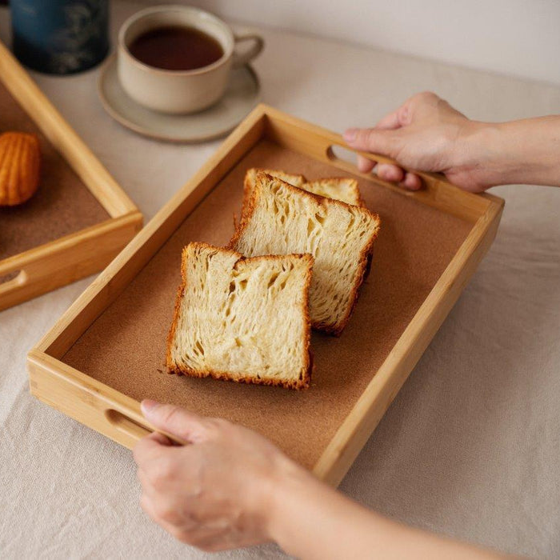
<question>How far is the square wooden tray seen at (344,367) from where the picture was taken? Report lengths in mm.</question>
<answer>929 millimetres</answer>
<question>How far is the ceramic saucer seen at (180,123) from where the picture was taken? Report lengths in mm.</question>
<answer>1193 millimetres</answer>
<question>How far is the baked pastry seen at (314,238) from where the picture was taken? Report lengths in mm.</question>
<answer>968 millimetres</answer>
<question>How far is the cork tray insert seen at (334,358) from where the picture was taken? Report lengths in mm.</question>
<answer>936 millimetres</answer>
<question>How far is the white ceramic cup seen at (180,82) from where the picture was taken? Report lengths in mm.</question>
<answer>1136 millimetres</answer>
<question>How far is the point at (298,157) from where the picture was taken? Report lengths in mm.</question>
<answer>1091 millimetres</answer>
